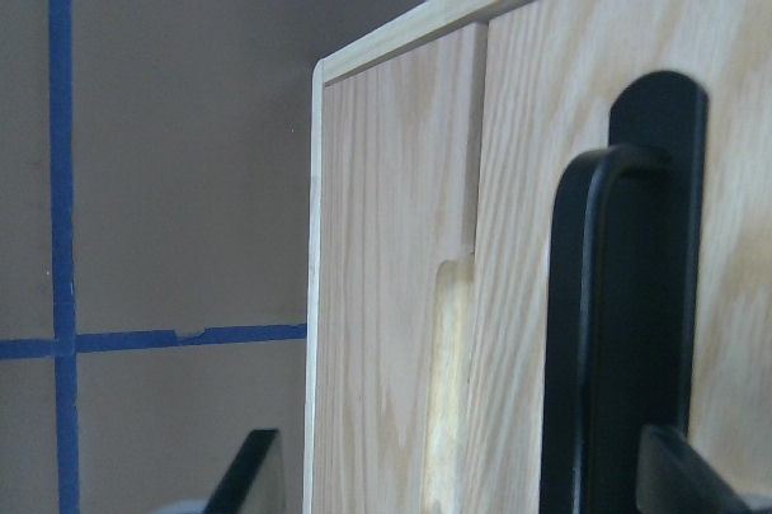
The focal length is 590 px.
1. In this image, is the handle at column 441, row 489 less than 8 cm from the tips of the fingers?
no
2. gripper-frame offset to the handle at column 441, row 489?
left by 0.3 cm, down by 6.2 cm and forward by 8.8 cm
